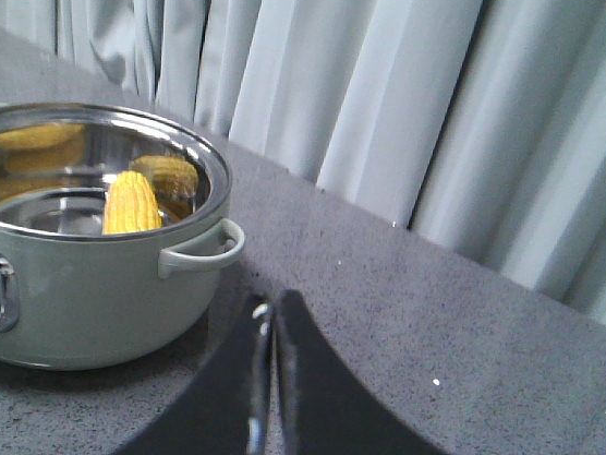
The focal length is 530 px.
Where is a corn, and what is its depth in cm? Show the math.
Position in the image: (132, 203)
Edges: (106, 203), (155, 198)
Size in the image = sqrt((155 - 106)**2 + (203 - 198)**2) = 49 px
True size ~ 4.2 cm
Distance = focal length * true size / size in the image = 530 * 4.2 / 49 = 45.4 cm
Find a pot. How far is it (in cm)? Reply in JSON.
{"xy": [27, 283], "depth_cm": 35.3}
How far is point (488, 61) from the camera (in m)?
0.645
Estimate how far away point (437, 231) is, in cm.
73.4
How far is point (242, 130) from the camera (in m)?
0.877
